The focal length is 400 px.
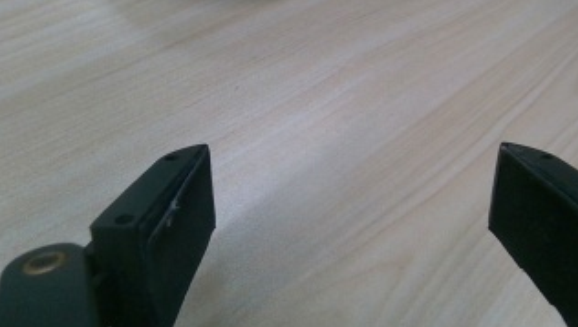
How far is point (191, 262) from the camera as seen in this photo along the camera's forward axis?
0.084 metres

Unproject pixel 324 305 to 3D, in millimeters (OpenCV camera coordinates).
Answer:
(12, 47, 132)

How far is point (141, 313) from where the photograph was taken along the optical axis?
0.225ft

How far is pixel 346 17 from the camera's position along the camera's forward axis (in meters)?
0.185

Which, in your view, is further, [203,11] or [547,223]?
[203,11]

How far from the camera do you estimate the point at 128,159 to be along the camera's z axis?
0.140 meters

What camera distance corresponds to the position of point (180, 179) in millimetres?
81

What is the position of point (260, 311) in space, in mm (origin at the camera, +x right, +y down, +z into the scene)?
(-9, 46, 128)

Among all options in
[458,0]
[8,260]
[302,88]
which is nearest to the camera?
[8,260]

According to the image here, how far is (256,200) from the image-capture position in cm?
14.2

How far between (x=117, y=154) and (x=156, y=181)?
0.234 feet

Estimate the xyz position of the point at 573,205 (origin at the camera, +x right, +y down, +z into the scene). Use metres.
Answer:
(0.052, 0.008, 0.070)

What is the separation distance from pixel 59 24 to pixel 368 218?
14.0 centimetres

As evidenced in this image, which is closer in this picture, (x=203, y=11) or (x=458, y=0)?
(x=203, y=11)

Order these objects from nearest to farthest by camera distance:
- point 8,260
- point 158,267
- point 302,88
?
point 158,267
point 8,260
point 302,88

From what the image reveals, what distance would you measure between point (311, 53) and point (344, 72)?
0.017 meters

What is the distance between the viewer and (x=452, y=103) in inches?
6.90

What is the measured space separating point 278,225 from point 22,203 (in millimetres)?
81

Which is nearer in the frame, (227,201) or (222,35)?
(227,201)

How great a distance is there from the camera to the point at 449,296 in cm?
13.9

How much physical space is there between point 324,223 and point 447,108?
0.080 metres

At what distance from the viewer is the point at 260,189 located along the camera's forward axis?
0.144 m

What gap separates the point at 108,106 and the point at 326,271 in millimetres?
97
